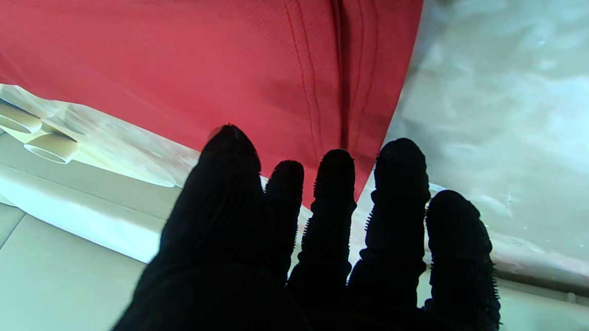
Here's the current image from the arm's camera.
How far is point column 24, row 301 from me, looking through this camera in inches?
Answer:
19 in.
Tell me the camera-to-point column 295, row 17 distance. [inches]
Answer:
5 in.
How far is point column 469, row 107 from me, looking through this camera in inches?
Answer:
5 in.
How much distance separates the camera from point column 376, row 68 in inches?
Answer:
5 in.
